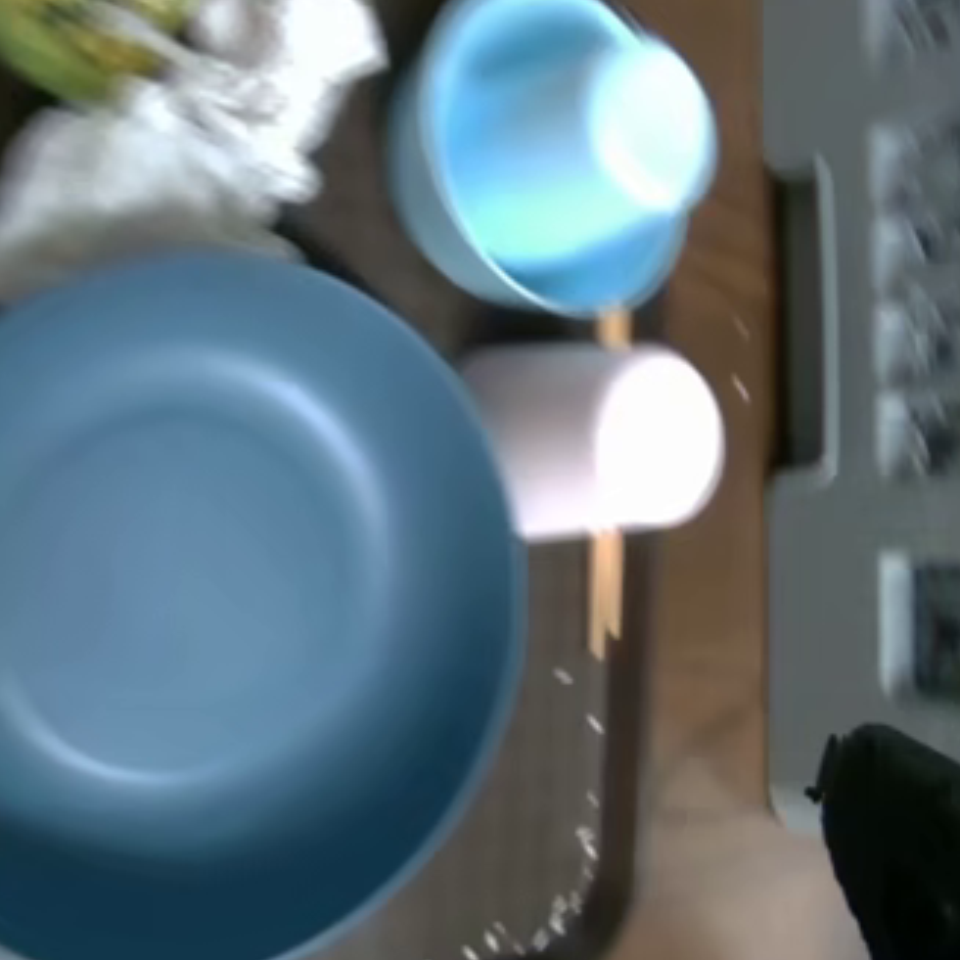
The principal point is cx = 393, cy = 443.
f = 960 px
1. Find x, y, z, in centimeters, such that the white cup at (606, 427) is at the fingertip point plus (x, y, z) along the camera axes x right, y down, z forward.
(6.7, -3.9, 20.3)
